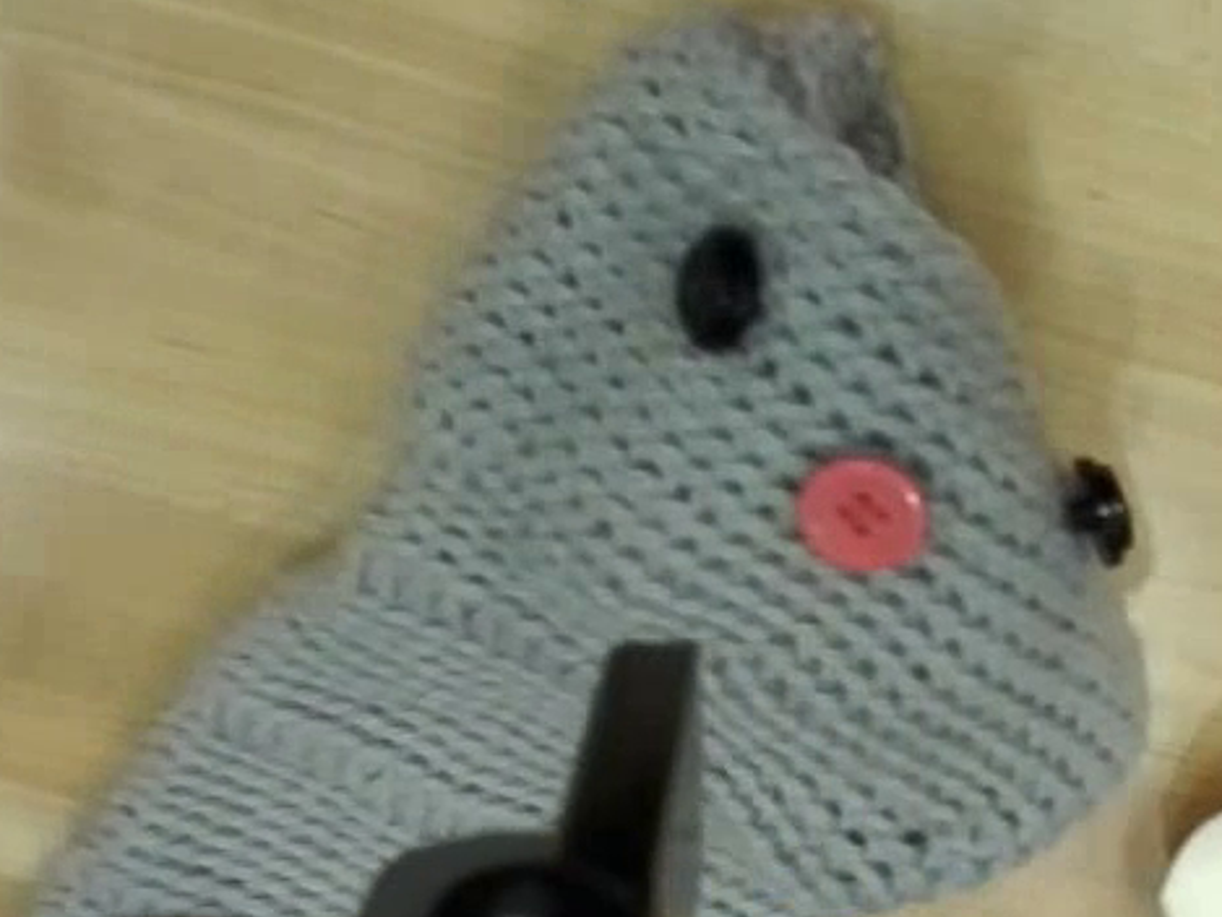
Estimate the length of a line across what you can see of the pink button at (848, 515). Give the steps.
Actual size ≈ 1.9 cm
Edges: (798, 515), (926, 515)
Size in the image = 926 − 798 = 128 px
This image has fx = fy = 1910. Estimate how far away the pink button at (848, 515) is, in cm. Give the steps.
Depth = focal length × actual size ÷ size in the image = 1910 × 1.9 ÷ 128 = 28.4 cm
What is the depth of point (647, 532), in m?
0.294
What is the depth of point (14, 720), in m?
0.387
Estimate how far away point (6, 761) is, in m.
0.392
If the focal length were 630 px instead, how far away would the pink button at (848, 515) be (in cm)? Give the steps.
Depth = focal length × actual size ÷ size in the image = 630 × 1.9 ÷ 128 = 9.4 cm
